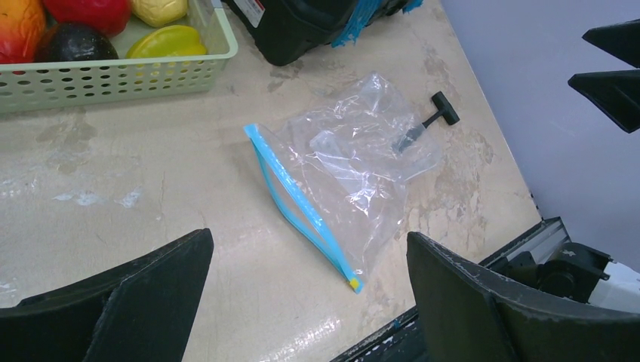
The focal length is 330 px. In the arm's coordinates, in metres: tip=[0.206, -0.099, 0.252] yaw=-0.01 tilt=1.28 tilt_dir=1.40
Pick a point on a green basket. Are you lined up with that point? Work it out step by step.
Green basket: at (41, 86)
Where the gripper would land if lowered straight down: (203, 283)
Offset right in the image ≈ -0.171 m
Offset up in the image ≈ 0.152 m
Image right, in the arm's axes = (cos(yaw), sin(yaw)) = (cos(-0.01), sin(-0.01)) = (1.000, -0.010)
Image up, in the arm's axes = (-sin(yaw), cos(yaw)) = (0.010, 1.000)
Move = offset right × image right + offset up × image up = -0.171 × (1.000, -0.010) + 0.152 × (0.010, 1.000) = (-0.169, 0.154) m
New position = tip + move = (0.206, -0.099) + (-0.169, 0.154) = (0.037, 0.055) m
Length of the move = √((-0.169)² + 0.154²) = 0.229 m
Lined up (within 0.02 m)? 0.229 ≥ 0.02, so no
